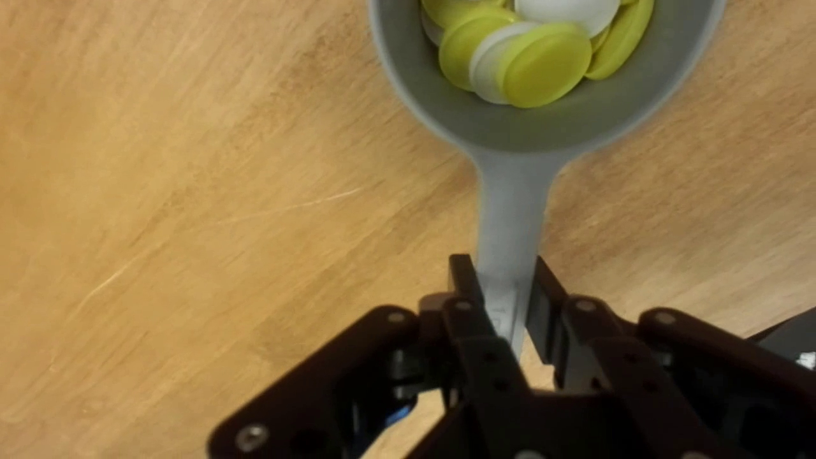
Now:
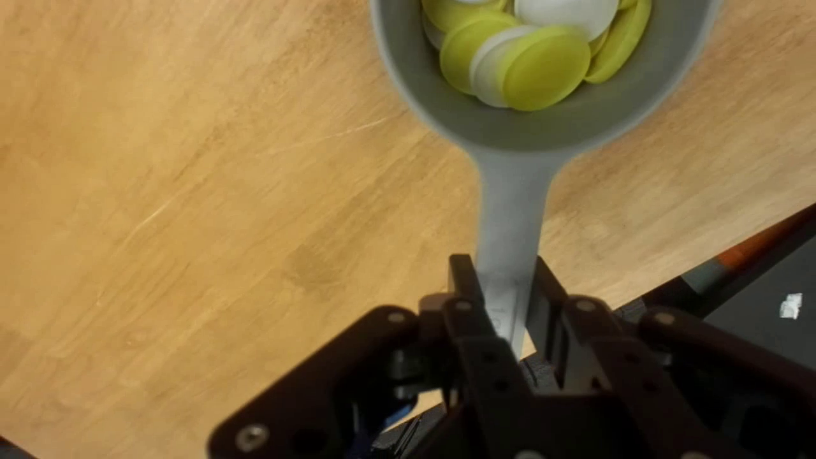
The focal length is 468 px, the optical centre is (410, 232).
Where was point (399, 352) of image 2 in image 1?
on the gripper
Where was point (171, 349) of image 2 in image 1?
[130, 419]
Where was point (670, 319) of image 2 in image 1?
on the gripper
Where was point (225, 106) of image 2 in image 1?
[184, 170]
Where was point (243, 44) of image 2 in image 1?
[203, 107]
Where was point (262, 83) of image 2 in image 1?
[224, 148]
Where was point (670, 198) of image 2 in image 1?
[677, 284]
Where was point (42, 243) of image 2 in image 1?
out of view
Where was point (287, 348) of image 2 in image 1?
hidden
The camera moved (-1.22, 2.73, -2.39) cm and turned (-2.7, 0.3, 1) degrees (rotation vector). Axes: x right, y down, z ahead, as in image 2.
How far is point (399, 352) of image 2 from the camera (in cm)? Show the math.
In image 1: it moves with the camera, so can't triangulate
Estimated depth ≈ 11.4 cm
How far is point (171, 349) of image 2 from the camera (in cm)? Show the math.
In image 1: (130, 419)
Lens distortion: small
Corrected for the turn = (130, 419) rotated by (2.7, -0.3, -1) degrees = (135, 399)
Shift in y = 399 − 349 = 50 px
Pixels from centre = 399 − 232 = 167 px
Depth = (focal length × move down − pixels from centre × move ahead) / shift = (468 × 2.73 − 167 × (-2.39)) / 50 = (1277.64 − (-399.13)) / 50 = 1676.77 / 50 = 33.5 cm
